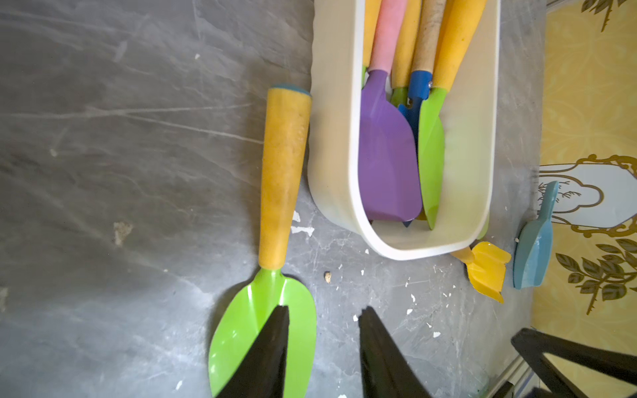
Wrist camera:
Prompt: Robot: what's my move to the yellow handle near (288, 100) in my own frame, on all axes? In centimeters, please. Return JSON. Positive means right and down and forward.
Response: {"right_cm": -1.6, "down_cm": -7.6, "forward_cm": 6.2}

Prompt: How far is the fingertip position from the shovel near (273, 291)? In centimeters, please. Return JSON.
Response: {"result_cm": 5.8}

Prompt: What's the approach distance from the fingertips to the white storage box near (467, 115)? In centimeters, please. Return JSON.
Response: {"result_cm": 15.3}

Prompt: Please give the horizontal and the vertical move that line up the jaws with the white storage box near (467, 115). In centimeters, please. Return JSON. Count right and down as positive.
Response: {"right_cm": 14.0, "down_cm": -5.5}

